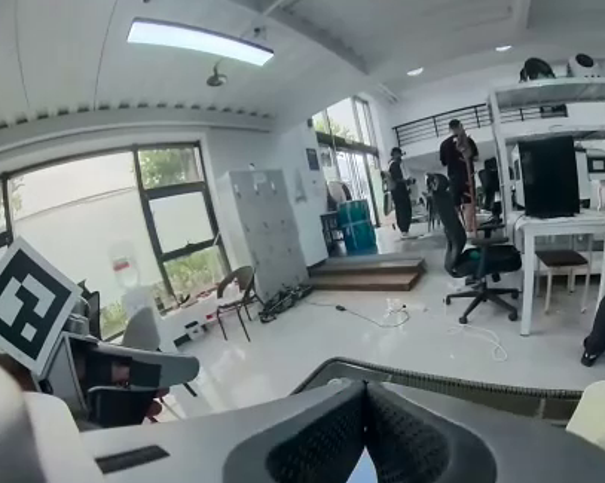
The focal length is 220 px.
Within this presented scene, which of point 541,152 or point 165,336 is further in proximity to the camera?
point 165,336

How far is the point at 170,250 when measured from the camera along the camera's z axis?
2967mm

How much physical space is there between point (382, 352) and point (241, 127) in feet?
11.547

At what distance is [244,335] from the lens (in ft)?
7.753

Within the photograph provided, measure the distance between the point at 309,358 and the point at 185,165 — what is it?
3019 mm

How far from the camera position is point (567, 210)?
0.697 meters

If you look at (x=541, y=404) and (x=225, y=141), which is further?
(x=225, y=141)

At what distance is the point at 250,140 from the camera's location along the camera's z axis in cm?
358.2

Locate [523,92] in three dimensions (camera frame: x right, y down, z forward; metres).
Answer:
(1.718, -1.394, 1.157)

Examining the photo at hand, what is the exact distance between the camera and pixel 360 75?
2.483m

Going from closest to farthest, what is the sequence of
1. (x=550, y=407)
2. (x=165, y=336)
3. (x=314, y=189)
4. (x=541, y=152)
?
1. (x=550, y=407)
2. (x=541, y=152)
3. (x=165, y=336)
4. (x=314, y=189)

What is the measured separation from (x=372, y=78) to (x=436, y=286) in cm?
265.4

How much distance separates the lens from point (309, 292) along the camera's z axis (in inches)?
121.92

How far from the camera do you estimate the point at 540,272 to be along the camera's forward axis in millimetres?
1176

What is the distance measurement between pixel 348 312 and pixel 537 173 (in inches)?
76.13

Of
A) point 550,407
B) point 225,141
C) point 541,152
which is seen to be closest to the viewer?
point 550,407

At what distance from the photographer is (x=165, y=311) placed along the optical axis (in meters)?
2.683

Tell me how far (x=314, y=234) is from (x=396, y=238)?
1.546 metres

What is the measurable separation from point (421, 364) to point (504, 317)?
778 mm

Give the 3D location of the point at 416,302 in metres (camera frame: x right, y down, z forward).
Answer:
(1.048, 0.561, 1.841)

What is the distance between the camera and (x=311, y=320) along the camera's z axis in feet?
7.276

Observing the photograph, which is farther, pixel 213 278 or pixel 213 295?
pixel 213 278

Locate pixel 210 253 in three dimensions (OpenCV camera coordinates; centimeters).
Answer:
(-134.1, 15.0, 334.1)
